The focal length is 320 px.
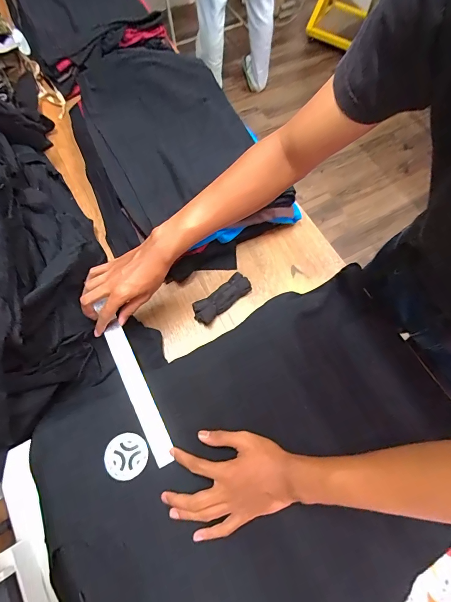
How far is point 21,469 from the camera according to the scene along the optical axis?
0.462 metres

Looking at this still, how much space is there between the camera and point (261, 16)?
1758 mm

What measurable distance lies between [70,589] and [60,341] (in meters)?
0.318

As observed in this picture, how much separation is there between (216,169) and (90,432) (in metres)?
0.601

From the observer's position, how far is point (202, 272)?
684 millimetres

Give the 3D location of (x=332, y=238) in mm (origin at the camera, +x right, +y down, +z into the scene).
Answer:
(555, -326, 1670)

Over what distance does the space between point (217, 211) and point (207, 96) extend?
1.609ft

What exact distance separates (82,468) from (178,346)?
0.846 feet

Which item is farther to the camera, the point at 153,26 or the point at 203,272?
the point at 153,26

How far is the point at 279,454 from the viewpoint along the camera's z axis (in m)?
0.430

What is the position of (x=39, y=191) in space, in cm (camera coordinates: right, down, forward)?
(-35.4, -20.8, 60.4)

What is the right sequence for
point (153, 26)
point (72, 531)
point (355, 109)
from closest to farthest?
1. point (355, 109)
2. point (72, 531)
3. point (153, 26)

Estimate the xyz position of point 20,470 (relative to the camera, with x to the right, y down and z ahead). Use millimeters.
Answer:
(-297, 246, 461)

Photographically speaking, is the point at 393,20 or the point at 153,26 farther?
the point at 153,26

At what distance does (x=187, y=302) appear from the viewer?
660 millimetres

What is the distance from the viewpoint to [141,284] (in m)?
0.490

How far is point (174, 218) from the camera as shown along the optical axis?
1.591 ft

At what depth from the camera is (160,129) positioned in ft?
2.496

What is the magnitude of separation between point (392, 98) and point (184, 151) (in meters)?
0.547

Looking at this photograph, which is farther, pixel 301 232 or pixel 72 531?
pixel 301 232

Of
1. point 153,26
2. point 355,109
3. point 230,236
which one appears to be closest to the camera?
point 355,109

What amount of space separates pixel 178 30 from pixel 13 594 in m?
2.894

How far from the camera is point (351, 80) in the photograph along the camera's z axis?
322 millimetres
